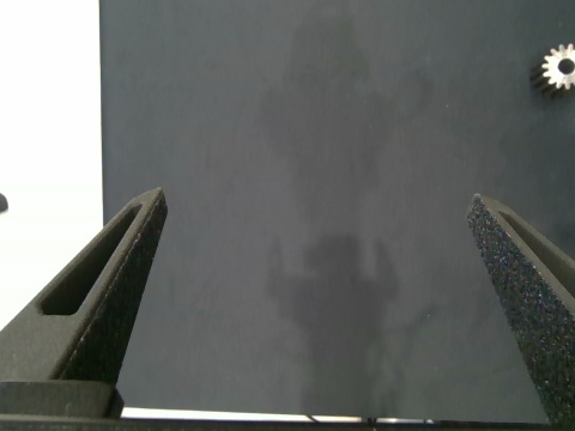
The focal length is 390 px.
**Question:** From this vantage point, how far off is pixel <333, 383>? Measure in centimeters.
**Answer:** Approx. 40.9 cm.

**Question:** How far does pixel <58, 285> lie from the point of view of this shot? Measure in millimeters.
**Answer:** Approx. 84 mm.

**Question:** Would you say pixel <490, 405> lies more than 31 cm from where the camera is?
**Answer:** Yes.

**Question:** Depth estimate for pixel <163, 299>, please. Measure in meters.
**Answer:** Approx. 0.435 m.

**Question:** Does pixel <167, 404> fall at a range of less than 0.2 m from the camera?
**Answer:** No.

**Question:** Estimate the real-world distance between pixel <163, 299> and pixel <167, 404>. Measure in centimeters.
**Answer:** Approx. 11.6 cm.

